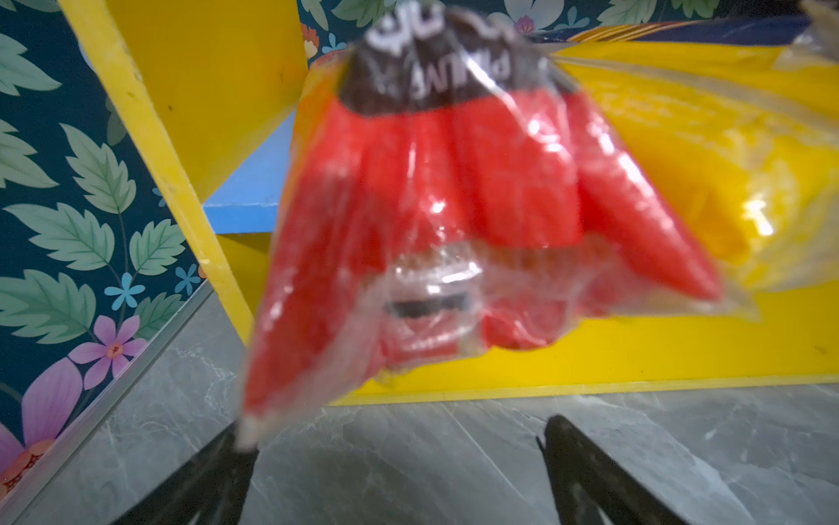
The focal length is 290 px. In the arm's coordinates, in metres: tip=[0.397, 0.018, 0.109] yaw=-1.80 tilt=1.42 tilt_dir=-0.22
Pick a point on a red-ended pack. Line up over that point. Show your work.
Red-ended pack: at (476, 221)
Spot straight below the gripper: (400, 435)
Gap right in the image: about 0.014 m
Gap up in the image: about -0.007 m, ignoring height (the point only appears above the landing spot because of the viewpoint)
Image right, in the arm's axes = (cos(yaw), sin(yaw)) = (cos(-1.80), sin(-1.80)) = (-0.227, -0.974)
Image up, in the arm's axes = (-sin(yaw), cos(yaw)) = (0.974, -0.227)
Move = gap right * image right + gap up * image up = 0.014 * (-0.227, -0.974) + (-0.007) * (0.974, -0.227) = (-0.010, -0.012) m
Goal = tip + move = (0.397, 0.018) + (-0.010, -0.012) = (0.387, 0.006) m
Length of the move = sqrt((-0.010)^2 + (-0.012)^2) = 0.016 m
Already lined up (within 0.02 m)? 0.016 < 0.02, so yes
